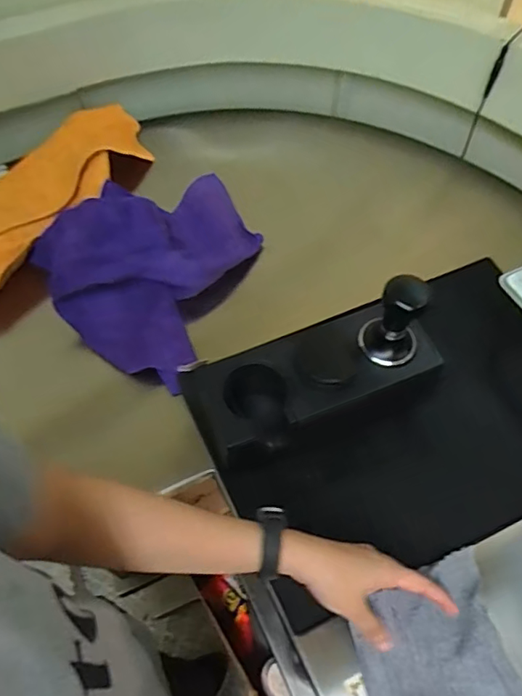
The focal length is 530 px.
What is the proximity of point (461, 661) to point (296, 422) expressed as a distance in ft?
0.82

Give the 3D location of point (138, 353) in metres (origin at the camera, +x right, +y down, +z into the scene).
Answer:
(-0.145, 0.007, 0.617)

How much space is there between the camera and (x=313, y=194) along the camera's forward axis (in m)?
1.03

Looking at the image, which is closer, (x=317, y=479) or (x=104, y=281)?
(x=317, y=479)

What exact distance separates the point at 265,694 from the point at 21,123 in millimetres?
1076

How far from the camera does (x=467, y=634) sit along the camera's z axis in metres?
0.47

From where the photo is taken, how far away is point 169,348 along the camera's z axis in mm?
612

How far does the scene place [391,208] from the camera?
100.6cm

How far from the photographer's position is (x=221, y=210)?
0.75 metres

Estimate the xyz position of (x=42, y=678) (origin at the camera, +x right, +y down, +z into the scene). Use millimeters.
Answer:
(-88, 134, 203)

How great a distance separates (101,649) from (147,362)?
374 mm

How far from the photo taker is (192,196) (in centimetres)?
75.6

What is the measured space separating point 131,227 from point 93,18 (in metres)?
0.37

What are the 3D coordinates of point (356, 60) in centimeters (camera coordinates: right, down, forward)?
(14.1, -42.9, 82.1)

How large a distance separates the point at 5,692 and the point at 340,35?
875mm

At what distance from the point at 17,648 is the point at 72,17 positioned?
84.7 cm

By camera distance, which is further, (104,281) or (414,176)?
(414,176)

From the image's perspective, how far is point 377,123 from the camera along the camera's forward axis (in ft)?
2.90

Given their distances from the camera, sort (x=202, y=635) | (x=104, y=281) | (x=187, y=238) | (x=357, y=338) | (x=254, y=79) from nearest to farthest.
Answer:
(x=357, y=338) < (x=104, y=281) < (x=187, y=238) < (x=254, y=79) < (x=202, y=635)

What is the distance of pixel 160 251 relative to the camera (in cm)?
63.7

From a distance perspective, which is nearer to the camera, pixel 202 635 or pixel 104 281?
pixel 104 281

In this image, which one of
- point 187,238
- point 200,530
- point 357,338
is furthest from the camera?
point 187,238

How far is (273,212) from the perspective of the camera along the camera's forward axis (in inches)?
41.59
